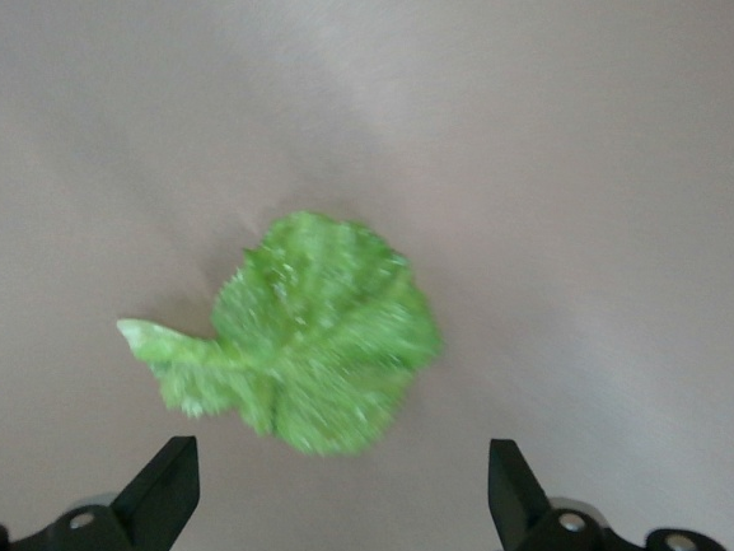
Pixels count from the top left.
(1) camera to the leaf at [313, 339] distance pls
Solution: 26.1cm
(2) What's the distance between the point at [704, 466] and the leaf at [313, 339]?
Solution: 22.6cm
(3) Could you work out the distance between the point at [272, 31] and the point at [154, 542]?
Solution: 21.8cm
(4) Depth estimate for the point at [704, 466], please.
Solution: 26.6cm
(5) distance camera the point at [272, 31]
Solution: 23.8cm
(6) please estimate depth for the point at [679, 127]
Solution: 23.2cm
